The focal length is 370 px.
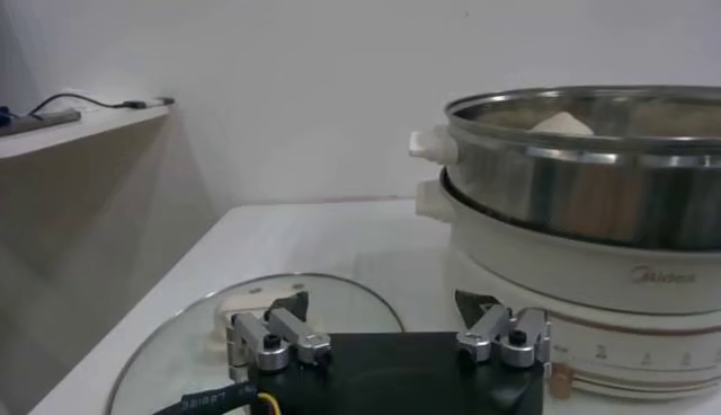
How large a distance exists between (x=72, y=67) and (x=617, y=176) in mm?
864

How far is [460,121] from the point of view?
0.32 metres

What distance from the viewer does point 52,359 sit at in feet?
3.12

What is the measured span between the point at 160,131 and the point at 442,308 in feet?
2.04

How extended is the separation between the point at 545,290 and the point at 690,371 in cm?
11.5

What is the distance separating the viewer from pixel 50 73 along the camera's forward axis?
2.243 ft

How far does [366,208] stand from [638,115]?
0.44m

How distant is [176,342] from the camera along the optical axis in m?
0.40

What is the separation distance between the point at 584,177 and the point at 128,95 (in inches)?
30.15

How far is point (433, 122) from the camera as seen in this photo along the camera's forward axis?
67.9 cm

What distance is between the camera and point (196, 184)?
2.457 ft

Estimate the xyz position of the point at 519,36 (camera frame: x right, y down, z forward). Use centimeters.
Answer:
(25.9, -28.9, 61.1)

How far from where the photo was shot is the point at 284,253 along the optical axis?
566 millimetres

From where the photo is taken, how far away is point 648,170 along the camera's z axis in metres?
0.22

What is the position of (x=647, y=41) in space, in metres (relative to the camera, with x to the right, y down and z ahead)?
(0.461, -0.276, 0.596)

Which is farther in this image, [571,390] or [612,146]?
[571,390]

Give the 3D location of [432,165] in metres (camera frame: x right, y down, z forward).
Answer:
(0.130, -0.088, 0.710)

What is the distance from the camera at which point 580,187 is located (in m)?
0.24

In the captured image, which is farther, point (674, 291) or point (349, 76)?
point (349, 76)

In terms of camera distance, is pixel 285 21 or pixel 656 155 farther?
pixel 285 21

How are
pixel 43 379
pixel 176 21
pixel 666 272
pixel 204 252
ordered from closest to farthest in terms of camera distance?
pixel 666 272 → pixel 204 252 → pixel 176 21 → pixel 43 379

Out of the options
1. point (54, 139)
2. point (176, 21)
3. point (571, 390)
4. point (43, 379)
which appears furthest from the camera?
point (43, 379)

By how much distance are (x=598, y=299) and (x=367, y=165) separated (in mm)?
501
